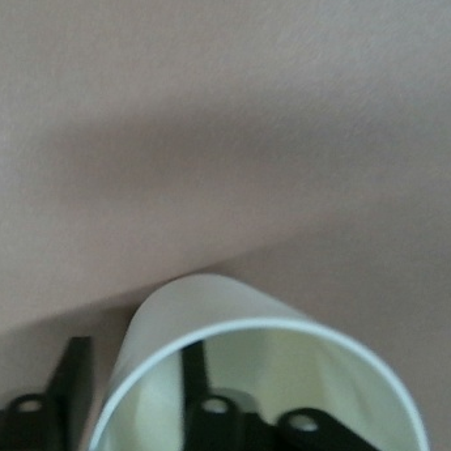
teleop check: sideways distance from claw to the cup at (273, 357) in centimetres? 5 cm to the right
